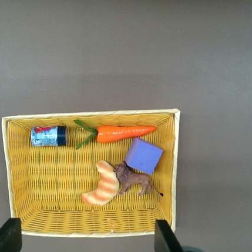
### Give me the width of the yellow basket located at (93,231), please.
Approximately 15.1 in

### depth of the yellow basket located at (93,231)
Approximately 21.2 in

